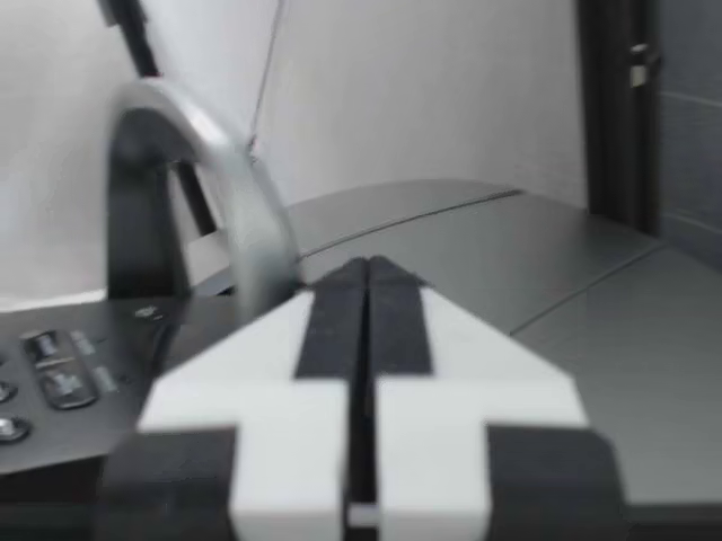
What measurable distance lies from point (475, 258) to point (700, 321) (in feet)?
0.251

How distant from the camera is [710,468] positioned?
0.540 ft

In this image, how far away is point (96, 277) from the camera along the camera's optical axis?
2.785 ft

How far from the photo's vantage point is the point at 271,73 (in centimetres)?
63.0

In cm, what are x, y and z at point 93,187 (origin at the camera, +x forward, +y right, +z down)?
(78.8, -29.0, -10.2)

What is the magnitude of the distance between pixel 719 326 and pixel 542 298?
51 mm

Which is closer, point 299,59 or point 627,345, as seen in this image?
point 627,345

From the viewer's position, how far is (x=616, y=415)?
183mm

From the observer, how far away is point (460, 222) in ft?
0.919

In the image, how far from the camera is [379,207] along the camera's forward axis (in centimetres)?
30.6

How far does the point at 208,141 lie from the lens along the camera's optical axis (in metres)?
0.141

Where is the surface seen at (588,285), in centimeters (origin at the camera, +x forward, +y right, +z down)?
(23.3, 7.5, 0.2)

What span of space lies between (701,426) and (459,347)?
12.4 centimetres

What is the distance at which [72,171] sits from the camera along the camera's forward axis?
0.777m

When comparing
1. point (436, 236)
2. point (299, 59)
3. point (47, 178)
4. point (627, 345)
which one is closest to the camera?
point (627, 345)

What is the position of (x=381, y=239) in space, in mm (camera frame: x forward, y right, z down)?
(278, 9, -16)

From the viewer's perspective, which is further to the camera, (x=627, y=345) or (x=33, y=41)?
(x=33, y=41)

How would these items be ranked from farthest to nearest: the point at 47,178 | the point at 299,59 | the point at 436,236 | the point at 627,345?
1. the point at 47,178
2. the point at 299,59
3. the point at 436,236
4. the point at 627,345

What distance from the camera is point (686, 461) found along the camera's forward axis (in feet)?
0.549

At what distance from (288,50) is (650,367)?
47.3 cm

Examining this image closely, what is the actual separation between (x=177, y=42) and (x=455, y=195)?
1.481ft

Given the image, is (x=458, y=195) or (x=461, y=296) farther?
(x=458, y=195)

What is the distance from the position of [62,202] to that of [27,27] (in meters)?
0.188
